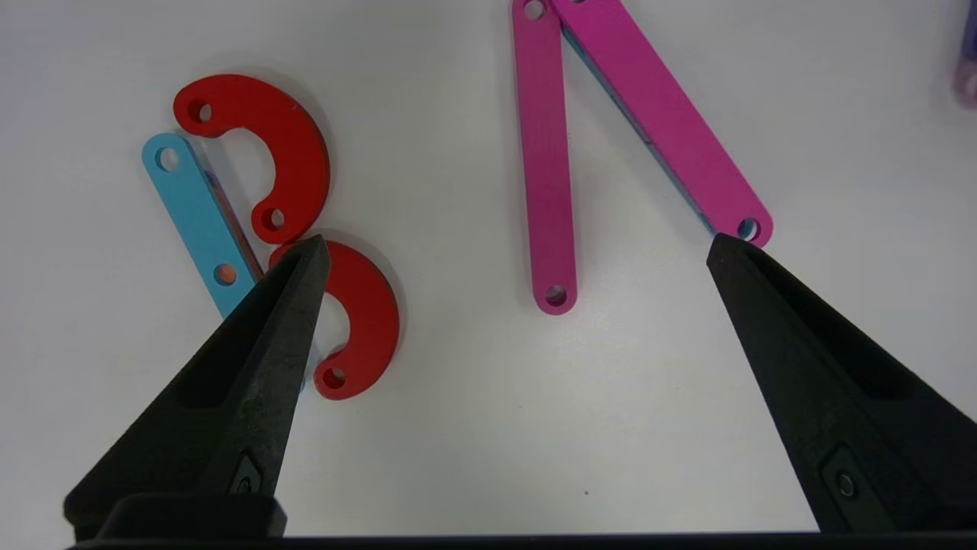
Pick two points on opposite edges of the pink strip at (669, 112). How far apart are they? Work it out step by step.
Actual span ≈ 2.0 cm
Edges: (644, 131), (688, 99)
Apparent span = √((688 − 644)² + (131 − 99)²) = 54 px
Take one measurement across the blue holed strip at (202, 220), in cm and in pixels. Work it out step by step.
Actual span ≈ 2.0 cm
Edges: (178, 232), (221, 211)
Apparent span = √((221 − 178)² + (232 − 211)²) = 48 px
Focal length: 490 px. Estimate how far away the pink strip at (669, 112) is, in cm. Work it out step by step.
Distance from the camera = focal length × actual span / apparent span = 490 × 2.0 / 54 = 18.1 cm
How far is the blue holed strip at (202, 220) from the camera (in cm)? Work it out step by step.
Distance from the camera = focal length × actual span / apparent span = 490 × 2.0 / 48 = 20.4 cm
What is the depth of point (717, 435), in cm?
21.9
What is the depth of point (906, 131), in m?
0.19
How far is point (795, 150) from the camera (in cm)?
19.7
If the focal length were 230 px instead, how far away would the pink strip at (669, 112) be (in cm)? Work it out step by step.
Distance from the camera = focal length × actual span / apparent span = 230 × 2.0 / 54 = 8.5 cm
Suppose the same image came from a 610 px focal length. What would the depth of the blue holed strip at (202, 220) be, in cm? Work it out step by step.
Distance from the camera = focal length × actual span / apparent span = 610 × 2.0 / 48 = 25.4 cm
